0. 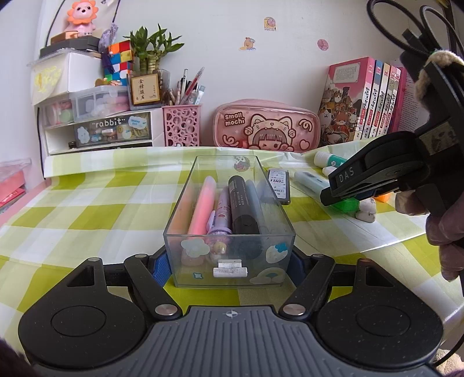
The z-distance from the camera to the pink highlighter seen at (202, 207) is 7.7 in.
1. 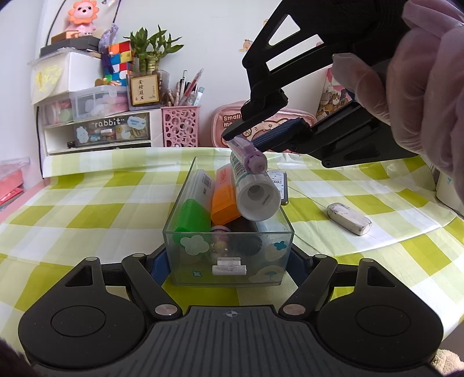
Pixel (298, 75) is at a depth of 4.1 in.
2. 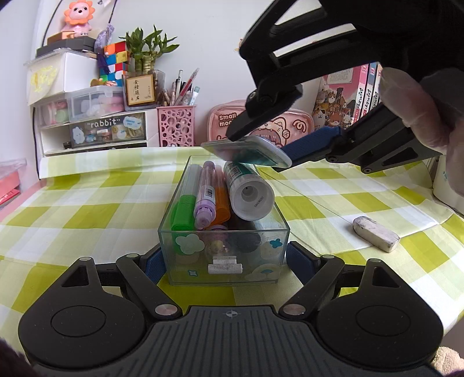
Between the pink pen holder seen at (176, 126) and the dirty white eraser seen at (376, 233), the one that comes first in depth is the dirty white eraser.
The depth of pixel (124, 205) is 8.9 in.
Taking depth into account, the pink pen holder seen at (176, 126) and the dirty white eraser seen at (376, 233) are 15.1 in apart.
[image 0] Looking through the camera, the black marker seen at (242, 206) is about 6.9 in away.
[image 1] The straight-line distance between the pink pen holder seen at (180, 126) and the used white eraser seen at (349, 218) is 13.6 in.
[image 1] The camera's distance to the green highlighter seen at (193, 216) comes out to 5.0 in.
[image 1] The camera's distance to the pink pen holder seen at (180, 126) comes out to 16.1 in.
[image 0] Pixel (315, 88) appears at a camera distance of 18.0 in.
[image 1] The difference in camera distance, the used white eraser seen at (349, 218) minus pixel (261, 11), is -6.8 in.
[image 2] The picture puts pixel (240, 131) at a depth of 4.8 in.
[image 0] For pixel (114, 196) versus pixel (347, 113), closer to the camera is pixel (114, 196).
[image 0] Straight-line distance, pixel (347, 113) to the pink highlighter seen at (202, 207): 13.8 in.
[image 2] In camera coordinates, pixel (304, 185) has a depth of 11.4 in.
